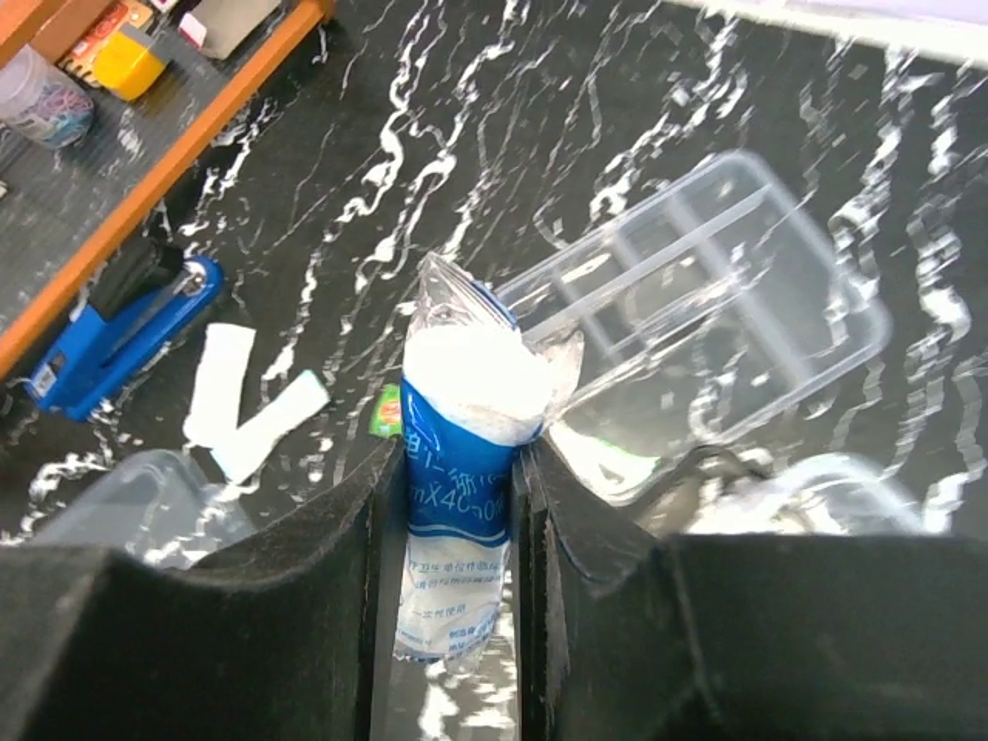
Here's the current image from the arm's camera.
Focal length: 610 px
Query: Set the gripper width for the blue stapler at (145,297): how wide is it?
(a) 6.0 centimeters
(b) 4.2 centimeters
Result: (a)
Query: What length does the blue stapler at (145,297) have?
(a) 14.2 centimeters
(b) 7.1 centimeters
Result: (a)
